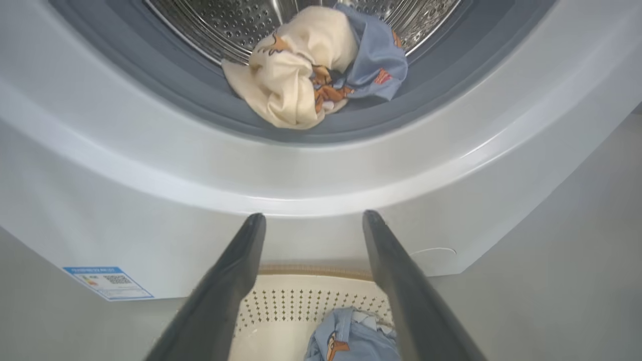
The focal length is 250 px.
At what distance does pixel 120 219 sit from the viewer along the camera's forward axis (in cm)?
22.5

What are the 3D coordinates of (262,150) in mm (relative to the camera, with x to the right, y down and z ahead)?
(-48, -19, 213)

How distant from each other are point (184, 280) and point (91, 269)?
10.6 cm

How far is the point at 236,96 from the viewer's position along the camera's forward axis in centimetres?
20.8

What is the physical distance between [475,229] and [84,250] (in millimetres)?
464

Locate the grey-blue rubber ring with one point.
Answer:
(176, 80)

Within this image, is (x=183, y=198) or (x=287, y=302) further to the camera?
(x=287, y=302)

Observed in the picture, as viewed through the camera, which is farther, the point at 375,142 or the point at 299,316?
the point at 299,316

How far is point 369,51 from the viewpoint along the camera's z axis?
19.2cm

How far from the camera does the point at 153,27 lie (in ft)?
0.604

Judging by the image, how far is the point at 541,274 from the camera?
0.468 m

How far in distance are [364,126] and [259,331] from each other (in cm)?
34.8

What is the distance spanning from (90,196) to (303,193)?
0.183m

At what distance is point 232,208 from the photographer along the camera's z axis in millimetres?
239

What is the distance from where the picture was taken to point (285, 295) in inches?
13.13

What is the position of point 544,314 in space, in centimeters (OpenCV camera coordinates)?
(40.4, 25.5, 41.4)

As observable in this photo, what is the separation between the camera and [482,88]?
0.194m

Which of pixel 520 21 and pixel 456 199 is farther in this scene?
pixel 456 199
